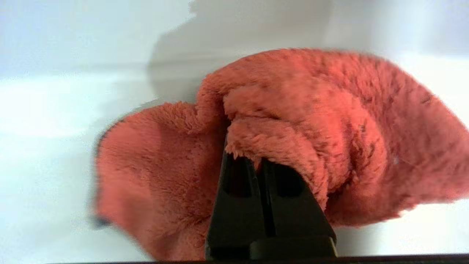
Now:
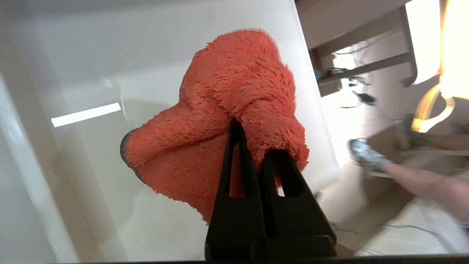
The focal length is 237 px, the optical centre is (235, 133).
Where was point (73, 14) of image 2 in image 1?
out of view
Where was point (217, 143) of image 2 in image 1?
moved
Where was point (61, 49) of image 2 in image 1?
out of view
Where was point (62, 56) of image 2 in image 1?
out of view
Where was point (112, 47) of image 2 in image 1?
out of view
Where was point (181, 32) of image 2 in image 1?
out of view
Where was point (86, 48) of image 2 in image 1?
out of view
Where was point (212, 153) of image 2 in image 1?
moved
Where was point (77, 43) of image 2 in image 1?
out of view
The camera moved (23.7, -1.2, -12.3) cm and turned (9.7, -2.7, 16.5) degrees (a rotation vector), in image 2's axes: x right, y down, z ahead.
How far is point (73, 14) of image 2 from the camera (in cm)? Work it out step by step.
In image 1: out of view, so can't triangulate
Estimated depth ≈ 26.8 cm
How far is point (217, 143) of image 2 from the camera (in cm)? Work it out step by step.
In image 1: it moved, so can't triangulate
Estimated depth ≈ 12.1 cm
